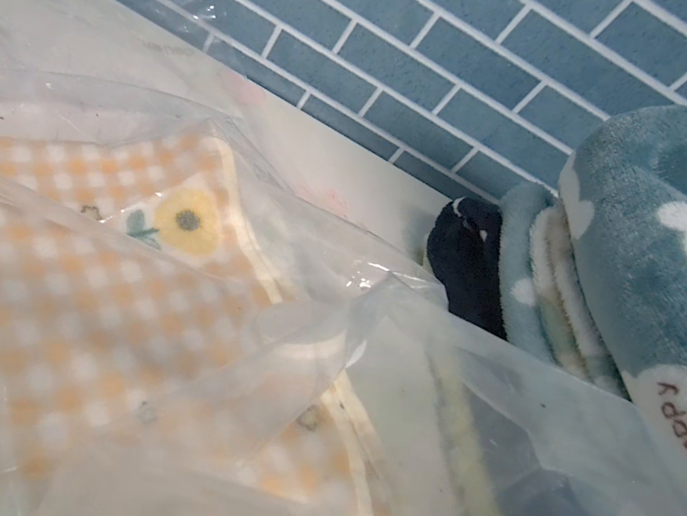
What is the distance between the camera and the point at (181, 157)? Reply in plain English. The z-distance from the camera to the point at (181, 157) is 350 mm.
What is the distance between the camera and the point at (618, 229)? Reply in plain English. The z-distance from the camera to the point at (618, 229) is 355 mm.
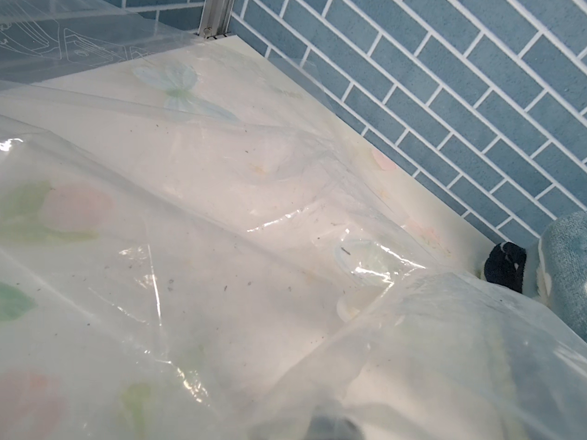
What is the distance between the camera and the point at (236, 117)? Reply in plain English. The z-distance from the camera to the point at (236, 117) is 403 mm.
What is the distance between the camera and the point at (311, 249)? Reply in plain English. The z-distance from the camera to the point at (311, 249) is 317 mm.
